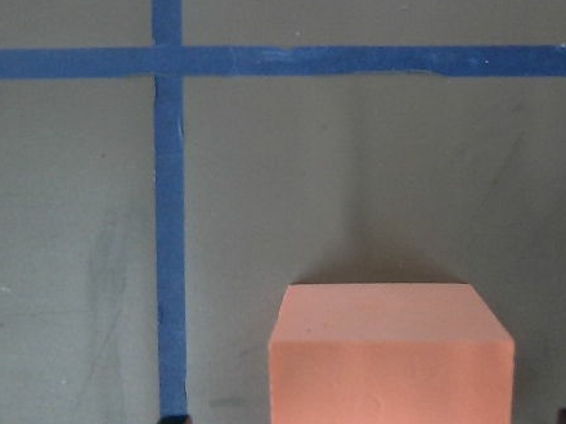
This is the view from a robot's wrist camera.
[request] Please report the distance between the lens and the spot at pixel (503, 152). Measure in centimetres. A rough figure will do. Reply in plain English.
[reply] The camera is 19 cm from the spot at pixel (503, 152).
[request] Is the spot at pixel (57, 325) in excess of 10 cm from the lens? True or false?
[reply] True
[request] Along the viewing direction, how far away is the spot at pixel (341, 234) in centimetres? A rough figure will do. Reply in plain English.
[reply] The depth is 20 cm.
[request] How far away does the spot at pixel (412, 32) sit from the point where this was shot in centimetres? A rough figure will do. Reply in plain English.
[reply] About 19 cm from the camera.
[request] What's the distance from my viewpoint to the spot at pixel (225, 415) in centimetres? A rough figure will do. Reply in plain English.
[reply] The camera is 22 cm from the spot at pixel (225, 415).
